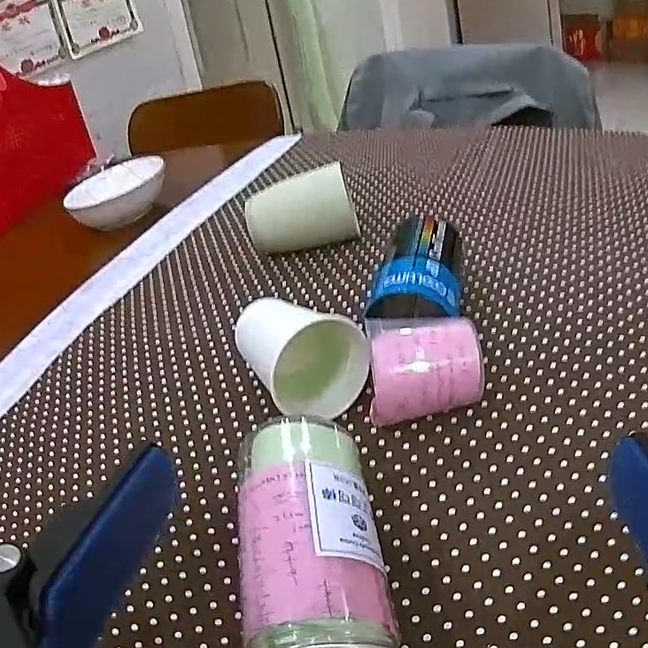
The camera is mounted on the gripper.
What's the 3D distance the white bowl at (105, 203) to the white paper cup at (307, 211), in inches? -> around 13.8in
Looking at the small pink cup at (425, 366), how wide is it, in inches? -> around 2.6in
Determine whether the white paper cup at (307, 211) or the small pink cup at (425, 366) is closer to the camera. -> the small pink cup
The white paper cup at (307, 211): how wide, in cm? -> around 7.1cm
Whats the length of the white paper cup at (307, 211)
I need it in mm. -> around 105mm
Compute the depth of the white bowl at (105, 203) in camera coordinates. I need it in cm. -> around 67.6cm
